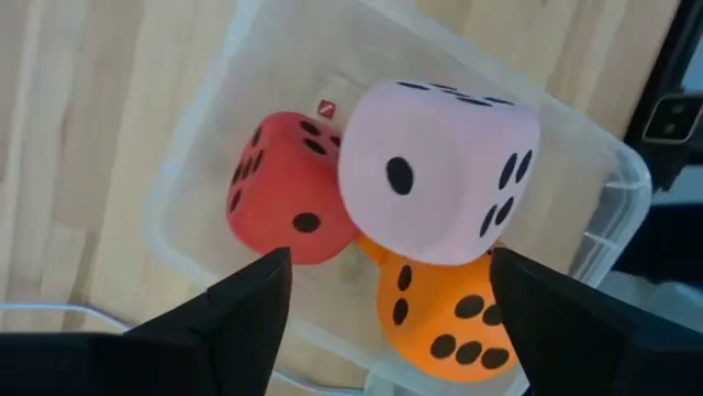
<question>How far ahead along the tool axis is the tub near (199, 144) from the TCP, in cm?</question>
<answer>roughly 22.7 cm</answer>
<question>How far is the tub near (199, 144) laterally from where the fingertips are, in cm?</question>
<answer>15.4 cm to the left</answer>
